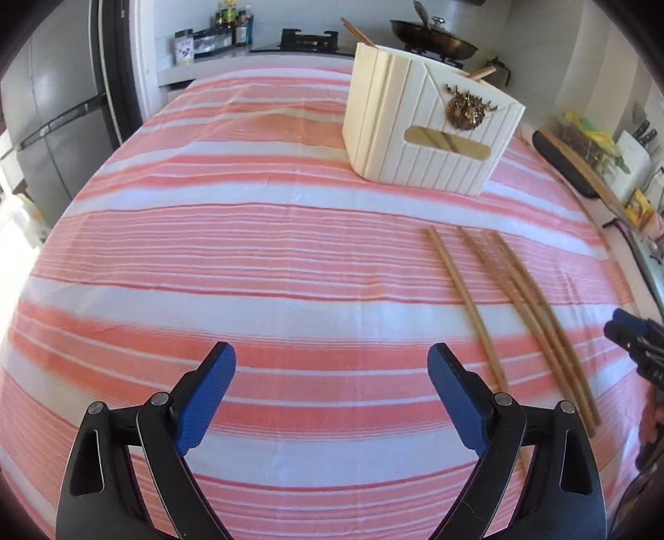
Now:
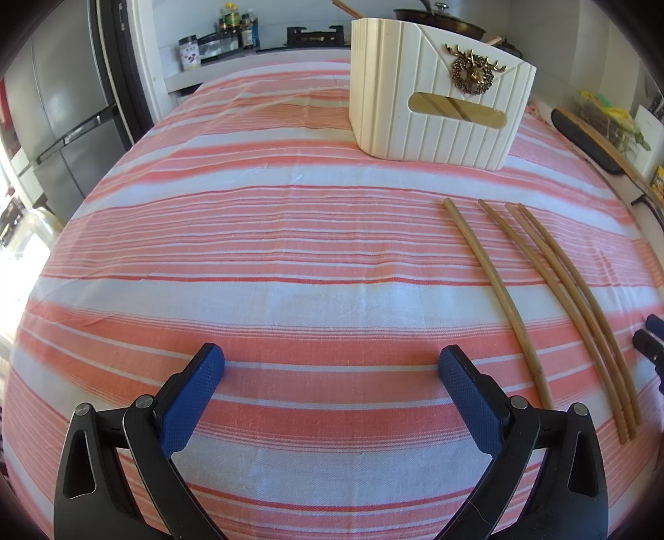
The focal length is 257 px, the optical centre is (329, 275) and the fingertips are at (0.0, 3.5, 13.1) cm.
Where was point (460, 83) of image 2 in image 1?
[453, 120]
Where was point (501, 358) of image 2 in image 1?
[471, 365]
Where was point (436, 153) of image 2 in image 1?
[423, 179]
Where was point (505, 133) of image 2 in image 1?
[488, 164]
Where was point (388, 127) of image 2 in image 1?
[383, 155]
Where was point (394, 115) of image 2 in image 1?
[390, 145]
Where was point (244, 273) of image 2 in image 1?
[254, 288]
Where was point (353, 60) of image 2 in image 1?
[354, 85]
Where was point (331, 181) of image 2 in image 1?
[329, 203]
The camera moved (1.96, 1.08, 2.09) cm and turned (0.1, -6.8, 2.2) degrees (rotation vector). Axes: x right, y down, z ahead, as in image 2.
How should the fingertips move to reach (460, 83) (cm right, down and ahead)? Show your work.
In image 1: (453, 120)
Lens distortion: too large to triangulate
Depth ≈ 13.6 cm
Right of the camera ≈ 10.0 cm
Down from the camera ≈ -14.6 cm
Offset = (right, down, depth) − fingertips = (10.0, -14.6, 13.6) − (0.0, 3.5, 13.1) = (10.0, -18.1, 0.5) cm
Would the fingertips close on that exact spot? no
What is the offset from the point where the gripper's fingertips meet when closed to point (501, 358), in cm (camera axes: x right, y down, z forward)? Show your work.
In image 1: (471, 365)
Lens distortion: too large to triangulate
Depth ≈ 10.5 cm
Right of the camera ≈ 8.8 cm
Down from the camera ≈ 4.3 cm
Offset = (right, down, depth) − fingertips = (8.8, 4.3, 10.5) − (0.0, 3.5, 13.1) = (8.8, 0.8, -2.6) cm
Would the fingertips close on that exact spot? no
